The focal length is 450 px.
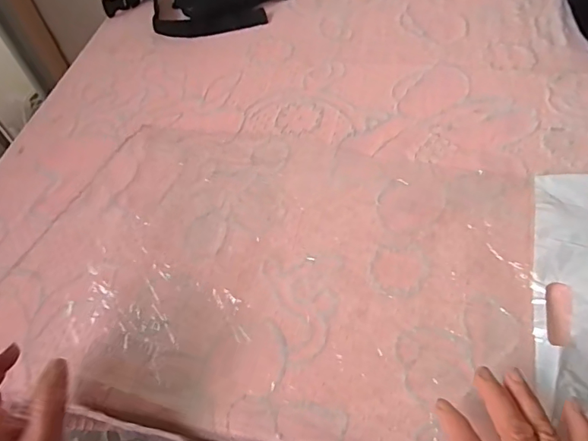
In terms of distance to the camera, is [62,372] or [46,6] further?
[46,6]

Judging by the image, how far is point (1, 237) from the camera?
0.47 meters

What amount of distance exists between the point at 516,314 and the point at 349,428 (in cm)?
16.9

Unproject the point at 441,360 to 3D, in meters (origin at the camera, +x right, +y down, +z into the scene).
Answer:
(0.119, 0.113, 0.358)

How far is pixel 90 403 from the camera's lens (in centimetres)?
36.5

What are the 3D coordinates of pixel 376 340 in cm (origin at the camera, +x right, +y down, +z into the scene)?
(6.9, 10.1, 37.2)

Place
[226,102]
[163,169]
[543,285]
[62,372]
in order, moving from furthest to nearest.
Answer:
[226,102] → [163,169] → [543,285] → [62,372]

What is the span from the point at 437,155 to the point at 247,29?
0.34 meters

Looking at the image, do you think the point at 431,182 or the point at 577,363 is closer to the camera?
the point at 577,363

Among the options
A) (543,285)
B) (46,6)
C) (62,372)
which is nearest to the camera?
(62,372)

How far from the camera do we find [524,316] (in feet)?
1.22

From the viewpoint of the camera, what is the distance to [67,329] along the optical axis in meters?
0.38

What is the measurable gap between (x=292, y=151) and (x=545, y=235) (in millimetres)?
267

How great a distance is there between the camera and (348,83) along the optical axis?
0.57m

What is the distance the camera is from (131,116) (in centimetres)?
55.8

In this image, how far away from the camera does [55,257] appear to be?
43.0 cm

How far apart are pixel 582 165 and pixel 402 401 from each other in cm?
31.2

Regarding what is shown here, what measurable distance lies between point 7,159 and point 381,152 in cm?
43.3

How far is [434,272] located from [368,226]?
7.7 cm

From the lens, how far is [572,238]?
400 millimetres

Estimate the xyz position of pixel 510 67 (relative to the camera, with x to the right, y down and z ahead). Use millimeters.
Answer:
(267, -187, 566)

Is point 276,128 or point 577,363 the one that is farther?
point 276,128

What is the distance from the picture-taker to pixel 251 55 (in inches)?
24.35
